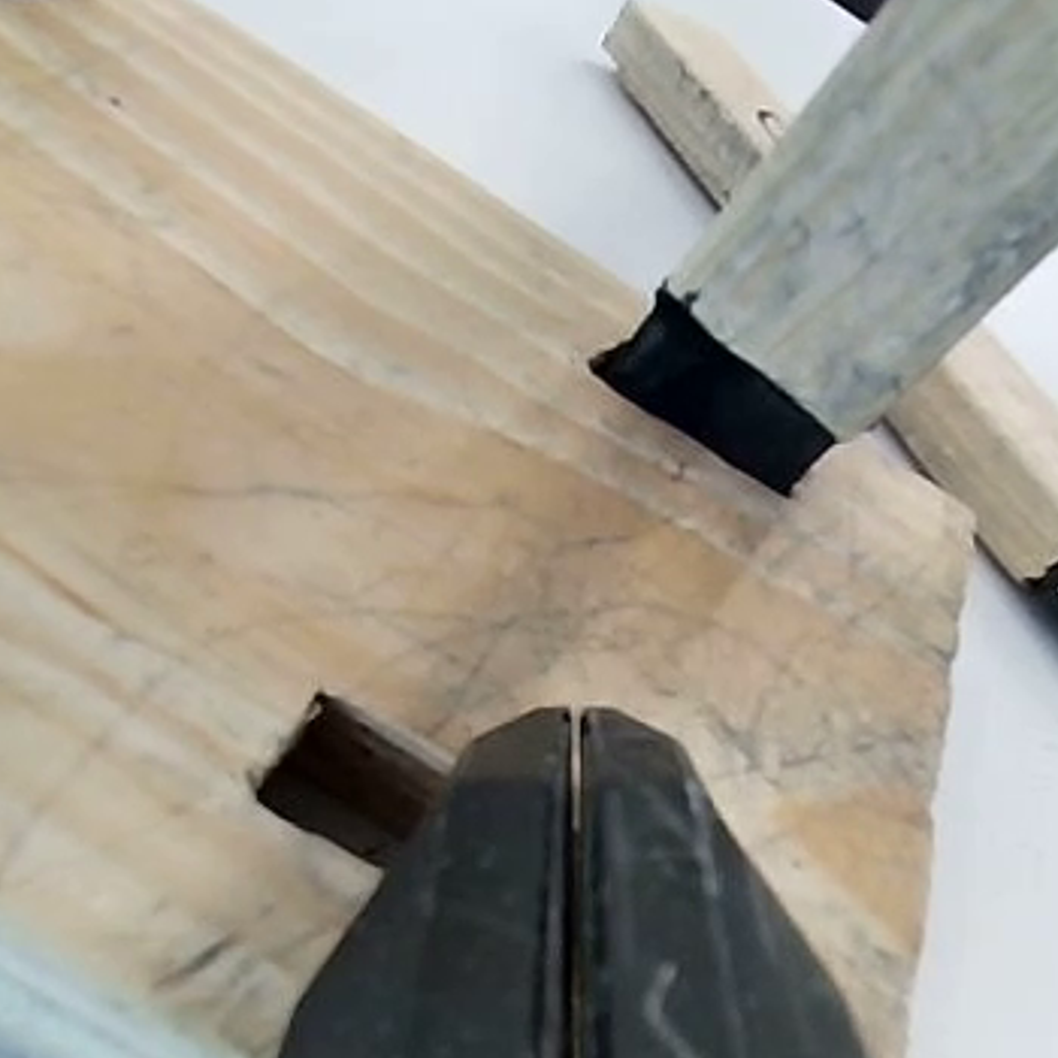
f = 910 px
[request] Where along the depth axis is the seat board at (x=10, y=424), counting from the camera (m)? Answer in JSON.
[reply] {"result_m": 0.097}
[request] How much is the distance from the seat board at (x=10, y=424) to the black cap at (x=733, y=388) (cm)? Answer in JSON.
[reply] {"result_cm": 10.0}
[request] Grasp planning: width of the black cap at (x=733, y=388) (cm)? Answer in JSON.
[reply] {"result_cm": 1.5}
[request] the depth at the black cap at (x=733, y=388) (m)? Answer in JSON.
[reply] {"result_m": 0.145}
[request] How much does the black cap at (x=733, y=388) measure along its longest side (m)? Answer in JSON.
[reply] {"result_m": 0.036}
